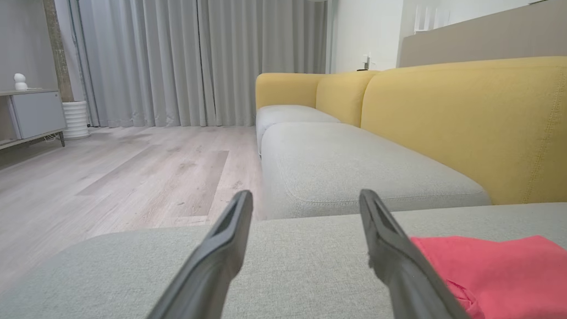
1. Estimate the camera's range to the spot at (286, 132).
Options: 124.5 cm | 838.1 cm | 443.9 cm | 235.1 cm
124.5 cm
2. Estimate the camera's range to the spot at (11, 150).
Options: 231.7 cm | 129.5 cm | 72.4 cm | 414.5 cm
231.7 cm
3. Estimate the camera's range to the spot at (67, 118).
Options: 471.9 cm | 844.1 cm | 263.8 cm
263.8 cm
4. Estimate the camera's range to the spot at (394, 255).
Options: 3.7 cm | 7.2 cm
7.2 cm
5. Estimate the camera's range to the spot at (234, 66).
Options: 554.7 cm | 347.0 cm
347.0 cm
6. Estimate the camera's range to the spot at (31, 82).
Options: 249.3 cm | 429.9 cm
249.3 cm
